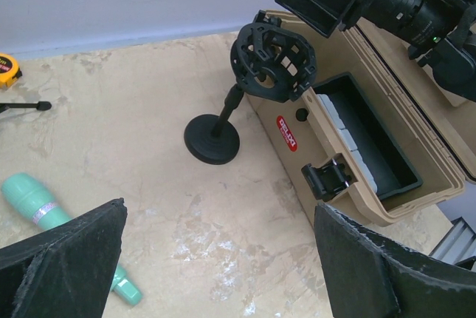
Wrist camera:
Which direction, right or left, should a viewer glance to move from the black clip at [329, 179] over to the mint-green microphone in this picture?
left
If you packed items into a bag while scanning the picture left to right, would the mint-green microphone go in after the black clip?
no
